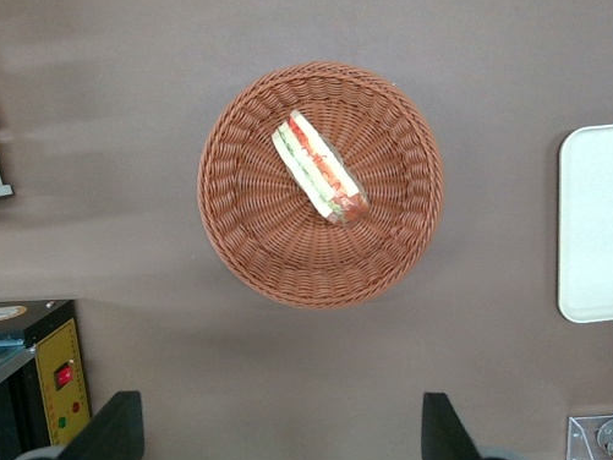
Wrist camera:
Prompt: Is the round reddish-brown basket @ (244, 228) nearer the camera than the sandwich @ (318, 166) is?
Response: No

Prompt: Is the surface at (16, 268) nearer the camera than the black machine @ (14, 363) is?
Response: No

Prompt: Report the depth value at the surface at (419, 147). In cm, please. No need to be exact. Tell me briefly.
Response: 57 centimeters from the camera.

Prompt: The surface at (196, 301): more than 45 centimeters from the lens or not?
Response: Yes

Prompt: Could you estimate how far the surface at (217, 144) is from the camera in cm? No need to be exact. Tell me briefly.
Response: 56 centimeters or so.

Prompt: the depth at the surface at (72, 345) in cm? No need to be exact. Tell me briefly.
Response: Approximately 64 centimeters.

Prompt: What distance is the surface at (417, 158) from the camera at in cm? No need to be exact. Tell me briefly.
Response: Approximately 57 centimeters.

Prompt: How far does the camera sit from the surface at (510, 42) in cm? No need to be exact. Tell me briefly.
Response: About 59 centimeters from the camera.

